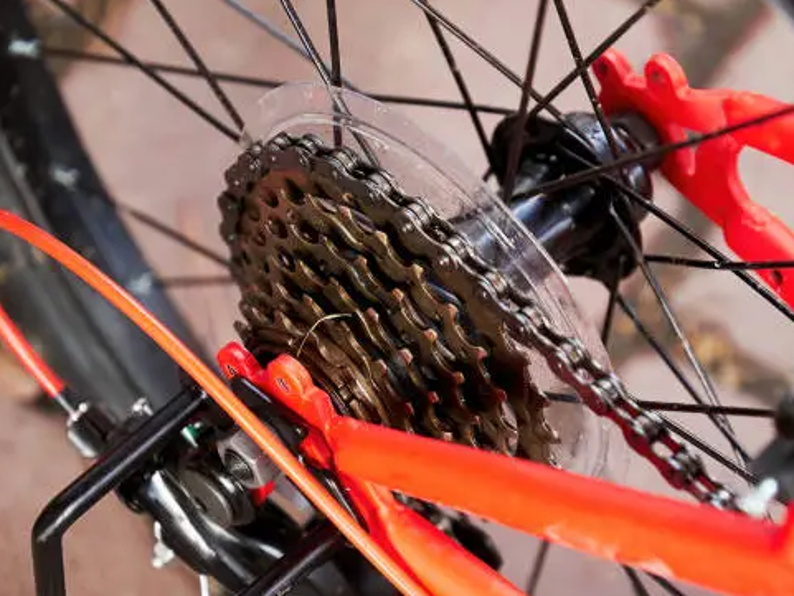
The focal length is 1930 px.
The camera depth at the bicycle chain at <453, 278> is 487 millimeters.
From the bicycle chain at <453, 278> to the point at <603, 228> it is 99 millimeters.
Measured from the camera, the point at <38, 464> is 729 millimeters away.
The additional distance from the camera to the point at <603, 228>, beyond the point at <631, 512>, is 133 millimeters.
From the lens, the point at <367, 449> is about 503 millimeters away.
The vector from the point at <38, 464> to the point at <367, 449> has a length of 263 millimeters.
